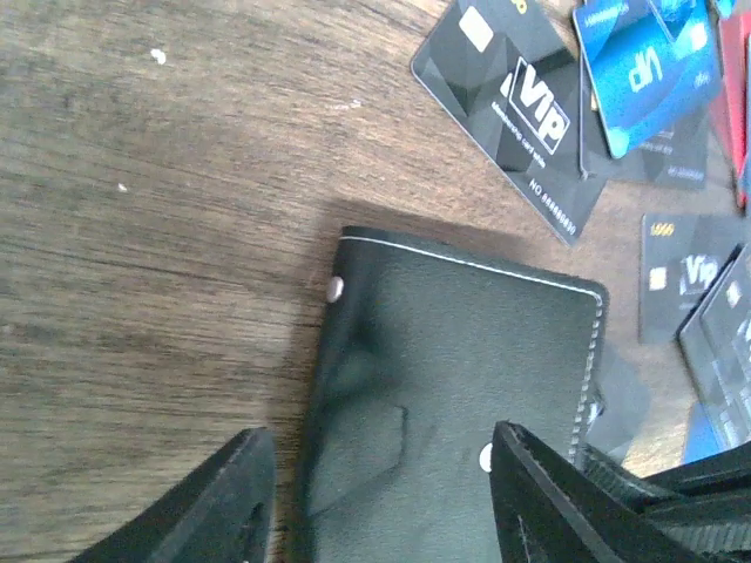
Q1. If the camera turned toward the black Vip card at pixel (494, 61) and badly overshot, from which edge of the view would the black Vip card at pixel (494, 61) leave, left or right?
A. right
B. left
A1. B

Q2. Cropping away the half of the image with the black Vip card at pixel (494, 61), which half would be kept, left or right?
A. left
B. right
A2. A

